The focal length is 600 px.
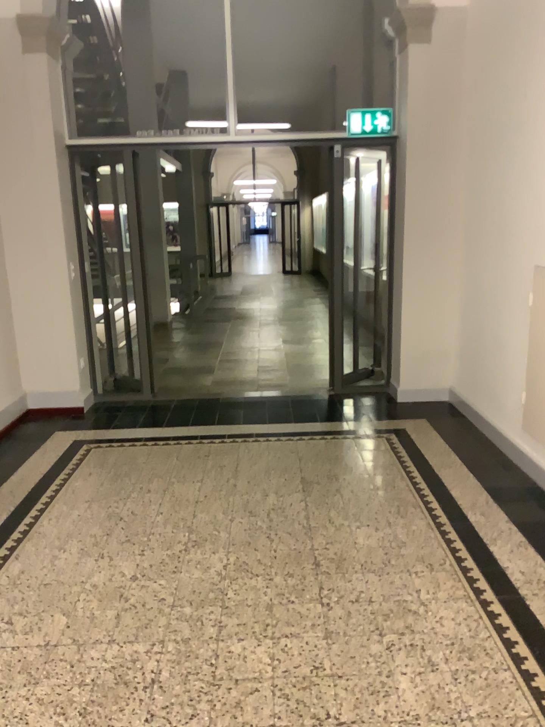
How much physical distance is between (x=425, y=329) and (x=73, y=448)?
2.90 meters

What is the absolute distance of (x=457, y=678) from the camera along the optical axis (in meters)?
1.99

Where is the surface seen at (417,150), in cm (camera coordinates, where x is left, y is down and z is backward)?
(-113, -158, -462)

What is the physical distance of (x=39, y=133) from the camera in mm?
4598

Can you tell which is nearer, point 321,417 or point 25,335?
point 321,417

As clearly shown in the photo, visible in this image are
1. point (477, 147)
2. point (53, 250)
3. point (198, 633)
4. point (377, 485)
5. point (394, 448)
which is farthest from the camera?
point (53, 250)

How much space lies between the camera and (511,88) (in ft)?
11.9

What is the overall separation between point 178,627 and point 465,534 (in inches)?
57.0

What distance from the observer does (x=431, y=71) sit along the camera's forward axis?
177 inches

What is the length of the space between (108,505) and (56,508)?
0.91 feet

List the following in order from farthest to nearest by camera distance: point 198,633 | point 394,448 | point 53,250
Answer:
point 53,250 > point 394,448 > point 198,633

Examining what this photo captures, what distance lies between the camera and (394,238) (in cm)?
484

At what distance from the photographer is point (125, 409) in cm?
483

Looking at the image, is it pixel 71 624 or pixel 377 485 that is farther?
pixel 377 485

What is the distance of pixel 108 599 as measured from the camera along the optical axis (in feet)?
8.07

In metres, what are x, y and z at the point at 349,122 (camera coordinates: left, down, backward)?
(-0.64, -1.91, -4.91)

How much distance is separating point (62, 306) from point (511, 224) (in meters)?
3.40

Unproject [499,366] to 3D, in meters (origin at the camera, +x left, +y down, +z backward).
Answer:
(-1.48, 0.07, -3.88)

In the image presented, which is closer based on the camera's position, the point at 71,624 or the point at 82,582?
the point at 71,624

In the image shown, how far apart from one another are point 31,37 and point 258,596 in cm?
425

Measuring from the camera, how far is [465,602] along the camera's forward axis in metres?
2.38

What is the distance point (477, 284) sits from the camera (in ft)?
14.3

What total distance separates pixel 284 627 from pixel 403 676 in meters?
0.47
